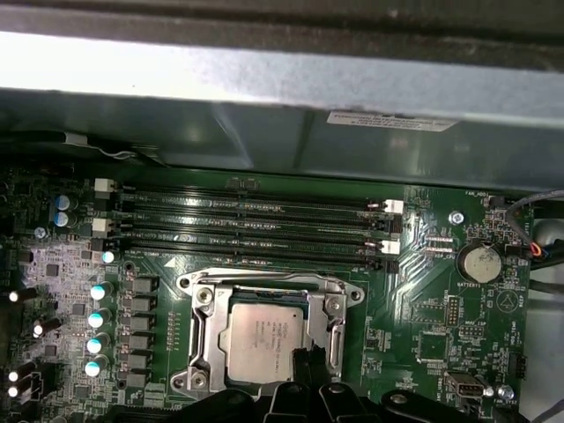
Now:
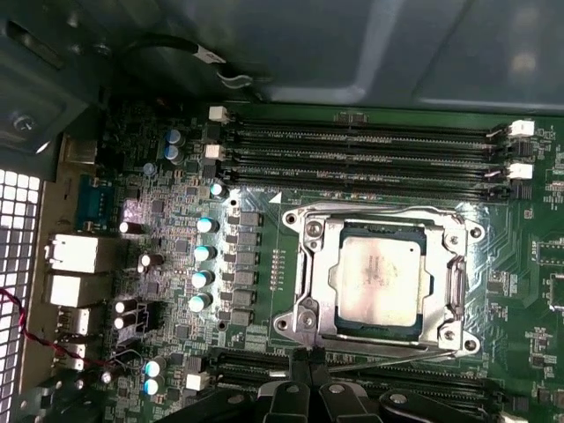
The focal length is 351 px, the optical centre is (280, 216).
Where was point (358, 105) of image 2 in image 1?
[249, 170]
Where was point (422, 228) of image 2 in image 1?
[305, 294]
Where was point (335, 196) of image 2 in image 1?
[227, 261]
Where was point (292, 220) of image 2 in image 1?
[186, 284]
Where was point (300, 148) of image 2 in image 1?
[193, 214]
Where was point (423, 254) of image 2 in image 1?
[305, 318]
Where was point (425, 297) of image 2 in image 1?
hidden
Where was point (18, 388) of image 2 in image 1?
out of view
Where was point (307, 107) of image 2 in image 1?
[199, 171]
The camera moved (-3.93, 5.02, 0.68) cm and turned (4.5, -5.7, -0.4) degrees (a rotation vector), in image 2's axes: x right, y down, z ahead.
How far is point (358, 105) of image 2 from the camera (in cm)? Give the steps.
In image 1: (249, 170)
Lens distortion: small
Without the rotation = (249, 170) rotated by (-4.5, 5.7, 0.4) degrees = (284, 198)
Shift in y = 198 - 105 = 93 px
Pixels from centre = 198 - 216 = -18 px
Depth = (focal length · move down - pixels from centre · move ahead) / shift = (351 · 5.02 - (-18) · 0.68) / 93 = (1762.02 - (-12.24)) / 93 = 1774.26 / 93 = 19.1 cm
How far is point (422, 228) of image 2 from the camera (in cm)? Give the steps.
In image 1: (305, 294)
Lens distortion: small
Without the rotation = (305, 294) rotated by (-4.5, 5.7, 0.4) degrees = (341, 325)
Shift in y = 325 - 228 = 97 px
Pixels from centre = 325 - 216 = 109 px
Depth = (focal length · move down - pixels from centre · move ahead) / shift = (351 · 5.02 - 109 · 0.68) / 97 = (1762.02 - 74.12) / 97 = 1687.9 / 97 = 17.4 cm
